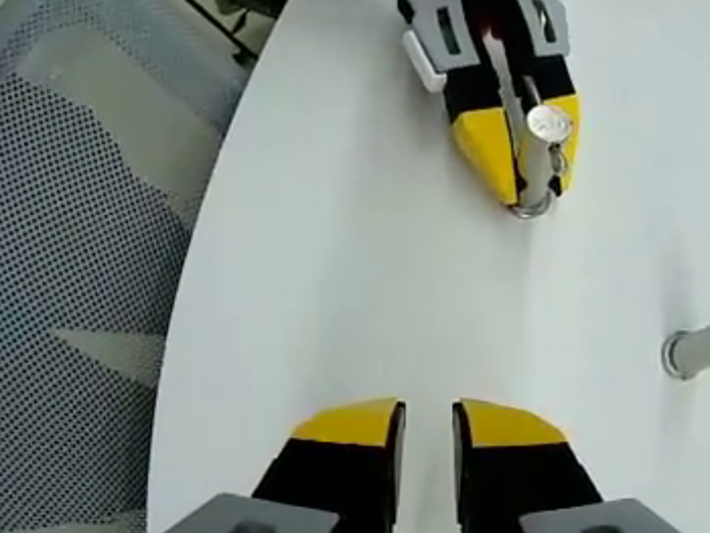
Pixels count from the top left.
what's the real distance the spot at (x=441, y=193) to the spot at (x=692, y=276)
Straight line: 0.146 meters.
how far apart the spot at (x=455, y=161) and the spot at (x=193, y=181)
Somewhere around 0.170 meters.
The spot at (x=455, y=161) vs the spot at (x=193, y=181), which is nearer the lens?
The spot at (x=455, y=161) is in front.
